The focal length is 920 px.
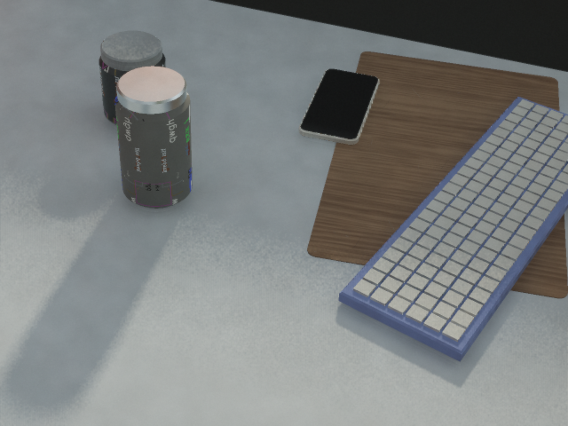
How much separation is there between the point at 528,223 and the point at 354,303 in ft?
0.732

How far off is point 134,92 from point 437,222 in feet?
1.108

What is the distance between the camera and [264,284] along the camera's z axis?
909mm

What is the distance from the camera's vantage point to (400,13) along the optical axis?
5.268 ft

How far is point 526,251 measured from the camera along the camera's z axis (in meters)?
0.940

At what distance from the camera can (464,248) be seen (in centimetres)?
93.5

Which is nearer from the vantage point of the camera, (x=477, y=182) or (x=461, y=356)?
(x=461, y=356)

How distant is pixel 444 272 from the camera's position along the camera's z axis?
2.974 feet

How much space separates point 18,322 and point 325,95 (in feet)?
1.611

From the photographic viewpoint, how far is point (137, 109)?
0.907 metres

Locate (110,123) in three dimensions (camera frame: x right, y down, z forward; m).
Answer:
(-0.208, -0.107, 1.106)

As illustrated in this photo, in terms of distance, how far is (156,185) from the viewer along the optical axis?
0.962m

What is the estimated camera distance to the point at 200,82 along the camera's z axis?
46.60 inches

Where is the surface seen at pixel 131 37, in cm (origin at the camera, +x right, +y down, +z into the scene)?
(-17.7, -20.4, 107.5)

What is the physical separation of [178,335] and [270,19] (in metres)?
0.611

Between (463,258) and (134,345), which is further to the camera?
(463,258)

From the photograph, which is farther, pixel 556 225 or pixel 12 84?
pixel 12 84
